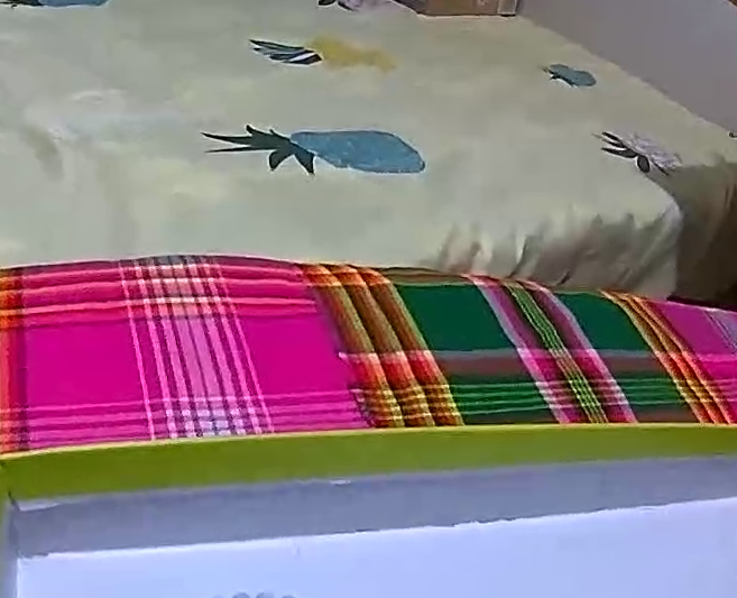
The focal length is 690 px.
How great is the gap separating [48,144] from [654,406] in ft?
1.36

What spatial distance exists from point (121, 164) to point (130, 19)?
0.46 meters

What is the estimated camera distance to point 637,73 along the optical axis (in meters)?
1.26

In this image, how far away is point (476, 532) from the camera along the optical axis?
0.559 feet

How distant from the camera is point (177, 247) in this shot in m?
0.36

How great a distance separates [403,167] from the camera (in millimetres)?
545

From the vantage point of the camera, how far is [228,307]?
0.21 meters

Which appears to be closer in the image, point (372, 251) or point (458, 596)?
point (458, 596)

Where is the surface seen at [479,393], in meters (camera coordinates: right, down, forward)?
(0.036, 0.028, 0.219)

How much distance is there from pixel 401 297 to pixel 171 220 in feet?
0.63

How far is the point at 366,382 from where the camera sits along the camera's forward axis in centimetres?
20.6

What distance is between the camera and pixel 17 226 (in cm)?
35.4

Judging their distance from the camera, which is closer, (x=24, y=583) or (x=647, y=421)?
(x=24, y=583)

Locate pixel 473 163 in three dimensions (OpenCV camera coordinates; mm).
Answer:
(96, -120, 597)

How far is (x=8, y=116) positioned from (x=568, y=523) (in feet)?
1.64

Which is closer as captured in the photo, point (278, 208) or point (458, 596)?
point (458, 596)

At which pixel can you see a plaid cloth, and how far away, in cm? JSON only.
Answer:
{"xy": [63, 360], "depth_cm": 17.9}

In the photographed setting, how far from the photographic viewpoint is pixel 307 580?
144mm
